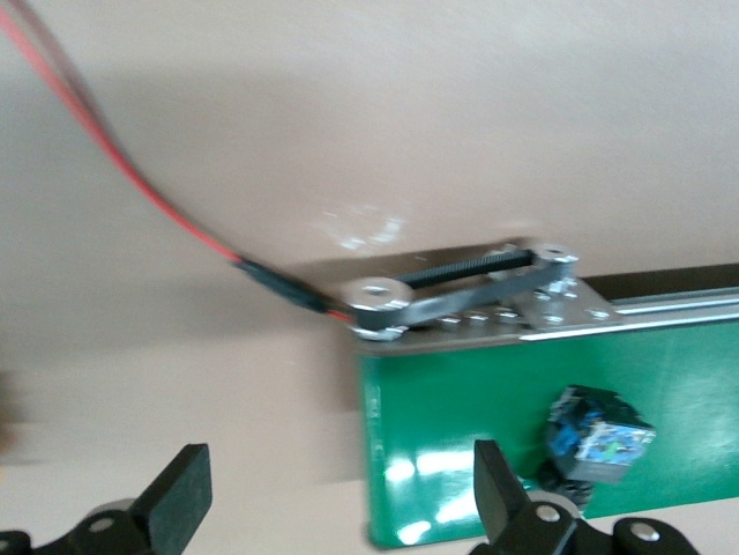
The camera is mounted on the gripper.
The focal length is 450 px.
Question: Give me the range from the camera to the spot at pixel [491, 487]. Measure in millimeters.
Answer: I'd say 126 mm.

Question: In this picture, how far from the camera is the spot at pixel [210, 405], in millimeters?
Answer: Approximately 292 mm.

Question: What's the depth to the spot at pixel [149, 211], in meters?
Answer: Depth: 0.229 m.

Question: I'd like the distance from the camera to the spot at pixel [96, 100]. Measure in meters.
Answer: Roughly 0.202 m.

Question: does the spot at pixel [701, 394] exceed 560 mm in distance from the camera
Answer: No

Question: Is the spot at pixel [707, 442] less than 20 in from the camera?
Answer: Yes

